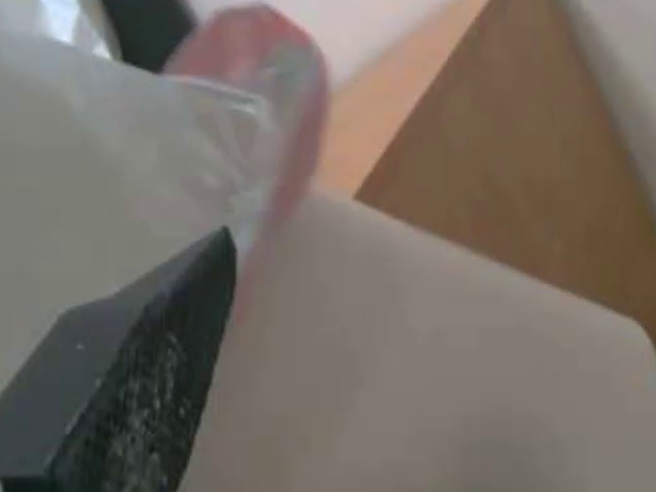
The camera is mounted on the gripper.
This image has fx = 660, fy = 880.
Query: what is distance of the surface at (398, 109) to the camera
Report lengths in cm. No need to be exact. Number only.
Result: 50
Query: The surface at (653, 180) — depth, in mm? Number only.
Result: 654
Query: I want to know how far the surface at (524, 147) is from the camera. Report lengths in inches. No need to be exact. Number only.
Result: 21
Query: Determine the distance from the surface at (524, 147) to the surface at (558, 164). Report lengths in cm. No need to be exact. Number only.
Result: 5
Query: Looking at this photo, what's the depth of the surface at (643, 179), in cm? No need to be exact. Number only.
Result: 66
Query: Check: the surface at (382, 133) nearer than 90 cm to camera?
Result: yes
